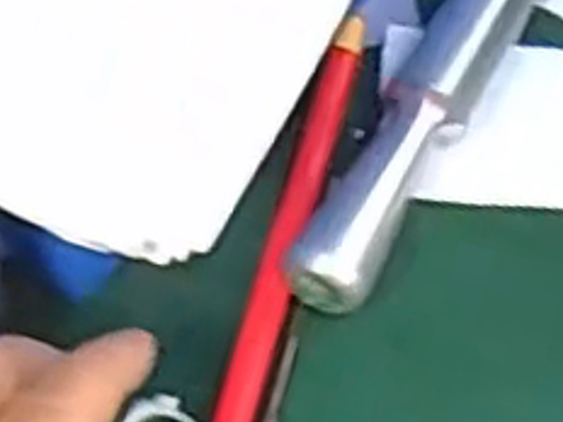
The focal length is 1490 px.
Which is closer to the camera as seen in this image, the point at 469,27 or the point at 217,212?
the point at 217,212

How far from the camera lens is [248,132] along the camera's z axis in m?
0.296

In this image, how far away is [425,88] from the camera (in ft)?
1.265

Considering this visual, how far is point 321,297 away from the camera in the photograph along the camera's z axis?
36.1 cm

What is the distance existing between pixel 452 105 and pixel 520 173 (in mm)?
25

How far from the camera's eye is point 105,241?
0.283m

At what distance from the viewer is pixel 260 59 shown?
303mm

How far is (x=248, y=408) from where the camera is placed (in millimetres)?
356

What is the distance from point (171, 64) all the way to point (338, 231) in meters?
0.078

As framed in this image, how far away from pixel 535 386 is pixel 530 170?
2.29 inches

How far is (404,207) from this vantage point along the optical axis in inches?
14.85

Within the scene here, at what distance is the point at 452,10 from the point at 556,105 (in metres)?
0.038

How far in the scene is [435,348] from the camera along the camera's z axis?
0.370 metres

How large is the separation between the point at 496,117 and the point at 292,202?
6.1 centimetres

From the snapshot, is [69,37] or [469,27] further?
[469,27]

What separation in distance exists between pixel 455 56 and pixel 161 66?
11.1 cm

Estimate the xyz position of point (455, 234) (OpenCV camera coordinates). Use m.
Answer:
(0.044, 0.006, 0.380)

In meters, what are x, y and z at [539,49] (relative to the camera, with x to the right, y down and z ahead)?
(0.071, -0.045, 0.407)

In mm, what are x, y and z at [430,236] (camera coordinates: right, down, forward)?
(38, 6, 379)

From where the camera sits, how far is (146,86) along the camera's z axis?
30.3cm

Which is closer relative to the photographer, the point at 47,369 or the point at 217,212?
the point at 217,212

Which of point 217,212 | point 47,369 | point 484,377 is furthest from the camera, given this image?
point 484,377

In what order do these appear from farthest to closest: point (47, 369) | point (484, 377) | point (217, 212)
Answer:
point (484, 377), point (47, 369), point (217, 212)
